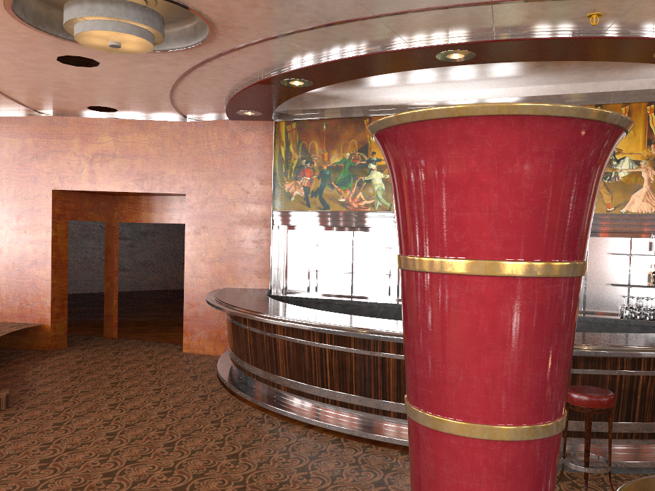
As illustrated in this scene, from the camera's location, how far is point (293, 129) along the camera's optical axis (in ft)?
29.6

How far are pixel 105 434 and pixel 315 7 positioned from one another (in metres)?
4.11

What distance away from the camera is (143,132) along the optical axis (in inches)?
367

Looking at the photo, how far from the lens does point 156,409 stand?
6.31 meters

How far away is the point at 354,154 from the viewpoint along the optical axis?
8646 millimetres

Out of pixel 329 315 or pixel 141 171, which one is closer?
pixel 329 315

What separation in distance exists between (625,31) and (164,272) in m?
17.1

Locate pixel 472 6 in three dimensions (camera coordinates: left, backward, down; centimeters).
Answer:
(-109, -460, -179)

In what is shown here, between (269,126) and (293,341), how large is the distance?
4.06m

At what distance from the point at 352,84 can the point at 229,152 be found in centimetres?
229

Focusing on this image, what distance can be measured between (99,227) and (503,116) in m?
19.3

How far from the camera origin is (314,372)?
595 cm

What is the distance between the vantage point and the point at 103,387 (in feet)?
23.4

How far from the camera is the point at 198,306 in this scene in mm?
9309

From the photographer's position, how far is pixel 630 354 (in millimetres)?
4697

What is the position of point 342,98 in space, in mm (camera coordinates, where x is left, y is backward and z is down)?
(-213, -8642, -2077)

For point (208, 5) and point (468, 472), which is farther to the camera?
point (208, 5)

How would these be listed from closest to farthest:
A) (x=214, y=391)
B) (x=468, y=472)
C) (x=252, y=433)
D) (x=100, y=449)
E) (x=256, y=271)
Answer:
(x=468, y=472) < (x=100, y=449) < (x=252, y=433) < (x=214, y=391) < (x=256, y=271)

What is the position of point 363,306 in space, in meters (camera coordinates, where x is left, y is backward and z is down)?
(-0.50, -8.36, 0.84)

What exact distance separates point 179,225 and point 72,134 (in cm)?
1117

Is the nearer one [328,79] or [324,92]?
[328,79]

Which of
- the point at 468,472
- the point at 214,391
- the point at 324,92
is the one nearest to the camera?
the point at 468,472

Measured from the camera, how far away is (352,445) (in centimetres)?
538
